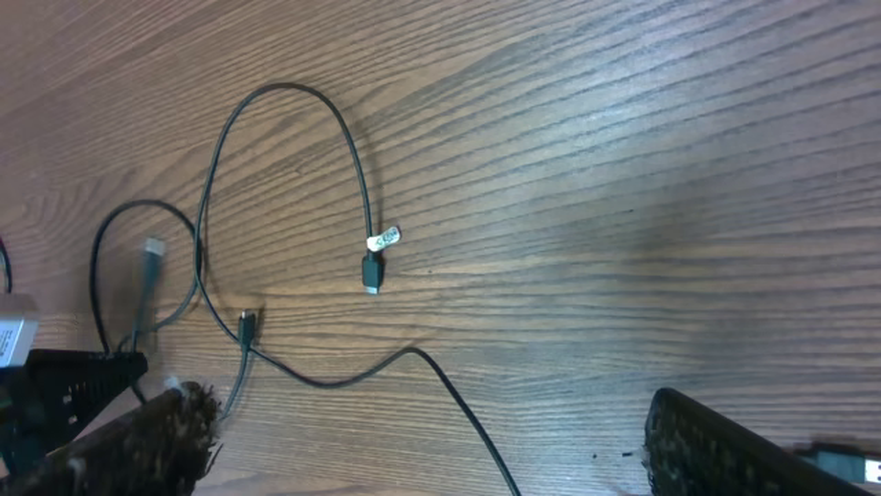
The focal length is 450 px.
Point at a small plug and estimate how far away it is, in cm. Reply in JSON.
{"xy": [372, 263], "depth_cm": 29.7}
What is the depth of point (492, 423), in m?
0.292
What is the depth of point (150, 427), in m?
0.074
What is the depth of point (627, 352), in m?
0.250
